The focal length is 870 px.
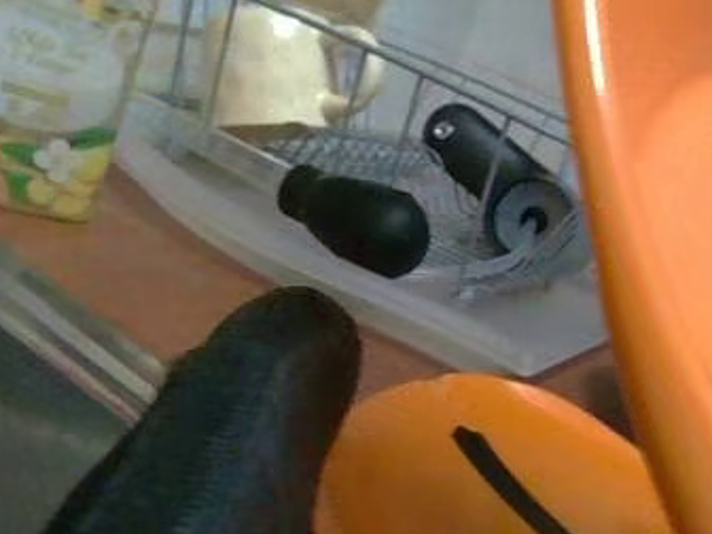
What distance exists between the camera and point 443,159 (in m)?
0.66

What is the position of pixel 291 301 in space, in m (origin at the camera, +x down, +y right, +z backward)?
(0.004, -0.007, -0.093)

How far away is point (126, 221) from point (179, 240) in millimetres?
26

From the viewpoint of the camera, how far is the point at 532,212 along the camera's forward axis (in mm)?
568

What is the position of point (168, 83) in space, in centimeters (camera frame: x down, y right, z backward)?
(-11.5, -11.6, -56.2)

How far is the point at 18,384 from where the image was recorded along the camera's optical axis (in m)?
0.30

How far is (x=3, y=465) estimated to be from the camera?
30.4 cm

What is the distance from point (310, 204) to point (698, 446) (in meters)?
0.37

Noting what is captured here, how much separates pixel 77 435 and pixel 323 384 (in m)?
0.22

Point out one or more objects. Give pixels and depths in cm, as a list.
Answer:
- soap bottle (22,77): 37.5 cm

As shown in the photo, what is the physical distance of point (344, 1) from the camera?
743 millimetres

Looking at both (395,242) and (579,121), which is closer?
(579,121)

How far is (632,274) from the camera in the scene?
0.08 metres

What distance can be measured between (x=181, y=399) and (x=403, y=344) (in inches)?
13.81

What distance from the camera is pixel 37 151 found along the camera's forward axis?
15.30 inches

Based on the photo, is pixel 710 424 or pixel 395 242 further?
pixel 395 242

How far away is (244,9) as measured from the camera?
20.48 inches

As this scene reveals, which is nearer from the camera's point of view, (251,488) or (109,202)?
(251,488)
